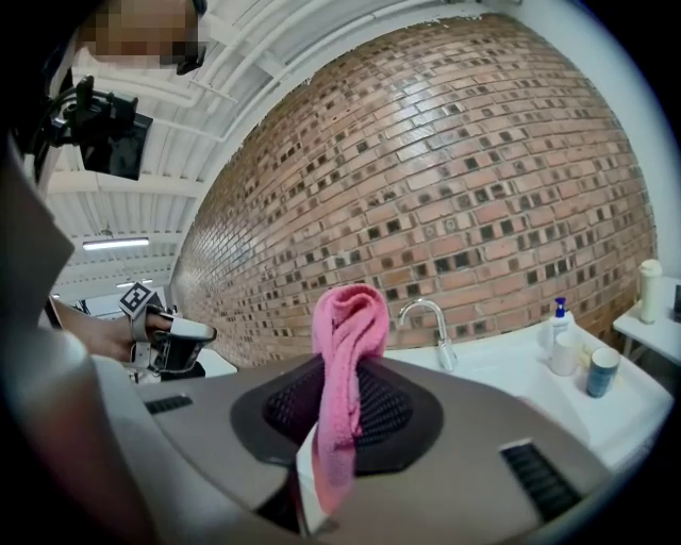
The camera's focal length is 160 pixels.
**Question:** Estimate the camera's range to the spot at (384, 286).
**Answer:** 60.4 cm from the camera.

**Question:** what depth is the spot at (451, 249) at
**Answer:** About 47.5 cm.

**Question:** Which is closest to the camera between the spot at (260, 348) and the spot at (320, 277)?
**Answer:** The spot at (320, 277), it seems.

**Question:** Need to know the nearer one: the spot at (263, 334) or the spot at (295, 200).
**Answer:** The spot at (295, 200), by the look of it.

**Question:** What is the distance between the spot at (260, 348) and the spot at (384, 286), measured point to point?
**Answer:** Roughly 108.8 cm.

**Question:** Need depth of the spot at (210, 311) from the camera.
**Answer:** Roughly 166.7 cm.

